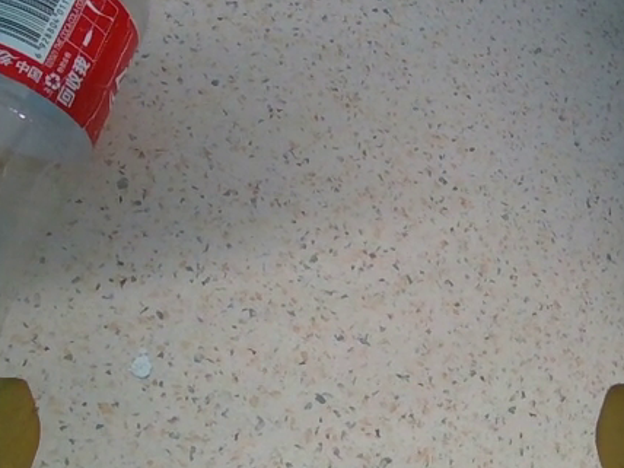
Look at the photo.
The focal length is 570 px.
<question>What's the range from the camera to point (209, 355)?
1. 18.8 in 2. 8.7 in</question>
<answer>2.</answer>
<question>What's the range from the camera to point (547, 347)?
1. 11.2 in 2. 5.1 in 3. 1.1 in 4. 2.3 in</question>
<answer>1.</answer>
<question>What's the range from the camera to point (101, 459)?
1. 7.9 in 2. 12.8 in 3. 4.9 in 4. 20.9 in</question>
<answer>1.</answer>
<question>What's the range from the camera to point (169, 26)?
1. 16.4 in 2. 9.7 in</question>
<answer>2.</answer>
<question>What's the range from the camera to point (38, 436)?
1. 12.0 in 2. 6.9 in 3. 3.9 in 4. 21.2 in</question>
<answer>3.</answer>
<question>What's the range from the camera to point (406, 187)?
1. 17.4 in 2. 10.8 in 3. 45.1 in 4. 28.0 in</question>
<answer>2.</answer>
